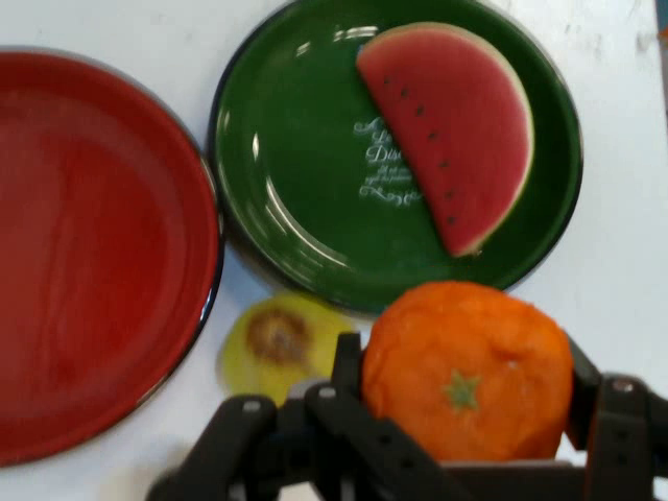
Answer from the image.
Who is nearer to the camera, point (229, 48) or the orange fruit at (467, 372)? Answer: The orange fruit at (467, 372).
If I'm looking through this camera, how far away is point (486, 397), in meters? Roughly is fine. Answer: 0.14 meters.
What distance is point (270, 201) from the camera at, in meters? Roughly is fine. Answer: 0.39 meters.
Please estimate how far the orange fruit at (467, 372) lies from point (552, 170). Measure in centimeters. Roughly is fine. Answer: 27 centimeters.
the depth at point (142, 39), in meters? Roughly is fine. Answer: 0.42 meters.
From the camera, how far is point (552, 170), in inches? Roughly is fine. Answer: 15 inches.
